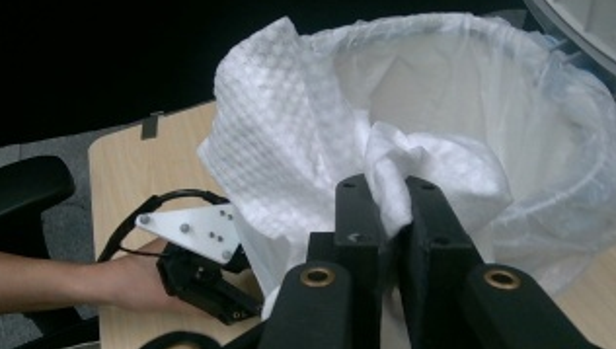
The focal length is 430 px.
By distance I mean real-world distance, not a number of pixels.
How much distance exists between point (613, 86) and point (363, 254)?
22.7 cm

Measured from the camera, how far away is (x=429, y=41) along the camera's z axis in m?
0.313

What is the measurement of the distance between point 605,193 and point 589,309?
0.261 meters

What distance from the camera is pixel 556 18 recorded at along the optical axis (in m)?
0.252

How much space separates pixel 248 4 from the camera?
1259 millimetres

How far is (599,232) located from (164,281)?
1.046 feet

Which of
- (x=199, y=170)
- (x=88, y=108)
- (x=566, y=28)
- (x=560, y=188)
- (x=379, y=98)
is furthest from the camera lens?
(x=88, y=108)

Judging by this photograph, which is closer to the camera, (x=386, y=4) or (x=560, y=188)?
(x=560, y=188)

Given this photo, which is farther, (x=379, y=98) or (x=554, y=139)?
(x=379, y=98)

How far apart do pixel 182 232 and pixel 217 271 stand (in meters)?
0.065

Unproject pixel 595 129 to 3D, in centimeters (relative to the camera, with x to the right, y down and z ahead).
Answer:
(15.6, -2.4, 21.6)

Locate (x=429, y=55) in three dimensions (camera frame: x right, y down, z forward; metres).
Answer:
(0.094, -0.092, 0.321)

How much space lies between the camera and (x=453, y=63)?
0.322 meters

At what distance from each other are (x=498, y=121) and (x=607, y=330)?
242 millimetres

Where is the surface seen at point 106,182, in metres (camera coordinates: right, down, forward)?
(-0.259, 0.010, 0.569)

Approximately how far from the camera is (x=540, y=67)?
0.836 feet

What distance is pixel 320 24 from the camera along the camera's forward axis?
4.577 ft

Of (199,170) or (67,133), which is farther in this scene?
(67,133)

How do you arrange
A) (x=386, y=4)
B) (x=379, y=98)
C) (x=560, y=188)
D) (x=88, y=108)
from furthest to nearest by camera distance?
(x=386, y=4), (x=88, y=108), (x=379, y=98), (x=560, y=188)

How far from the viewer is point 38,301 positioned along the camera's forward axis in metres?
0.391

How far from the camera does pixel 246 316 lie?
1.226 feet

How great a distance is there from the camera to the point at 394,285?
0.299ft

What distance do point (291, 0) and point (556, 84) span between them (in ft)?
3.844
